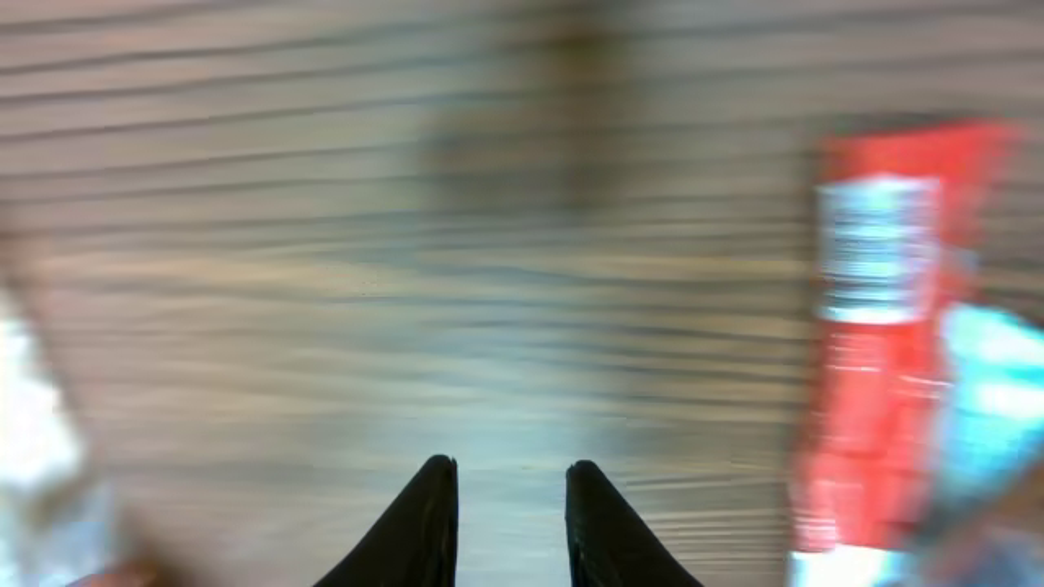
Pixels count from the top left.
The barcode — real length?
3.3 centimeters

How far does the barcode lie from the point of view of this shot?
11.4 centimeters

